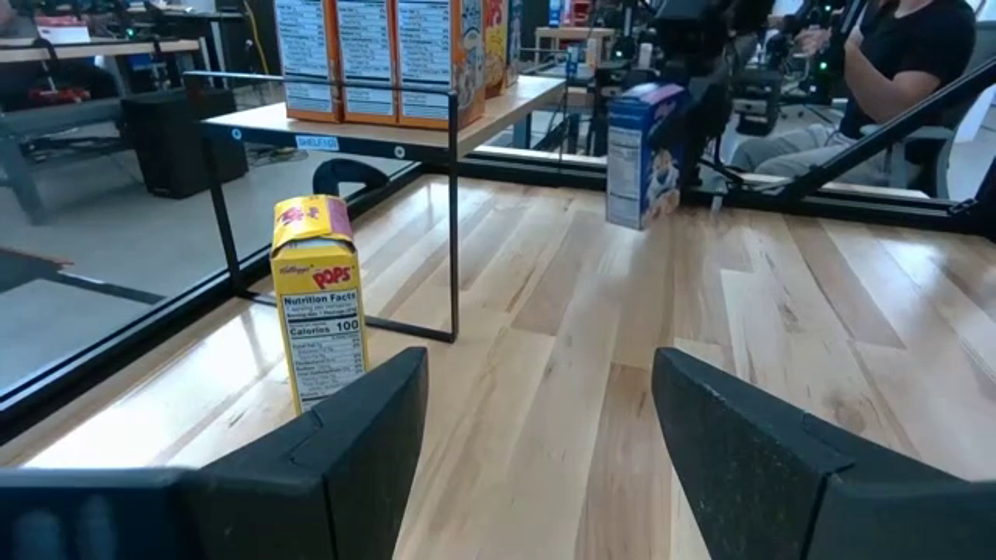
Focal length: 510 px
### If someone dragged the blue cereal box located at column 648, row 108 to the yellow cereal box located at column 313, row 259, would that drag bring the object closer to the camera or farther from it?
closer

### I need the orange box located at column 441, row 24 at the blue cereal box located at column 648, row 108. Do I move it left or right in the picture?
right

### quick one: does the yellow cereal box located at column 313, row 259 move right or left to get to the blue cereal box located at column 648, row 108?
right

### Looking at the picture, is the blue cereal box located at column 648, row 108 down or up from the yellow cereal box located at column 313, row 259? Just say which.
up

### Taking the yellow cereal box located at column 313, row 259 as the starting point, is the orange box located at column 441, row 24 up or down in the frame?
up

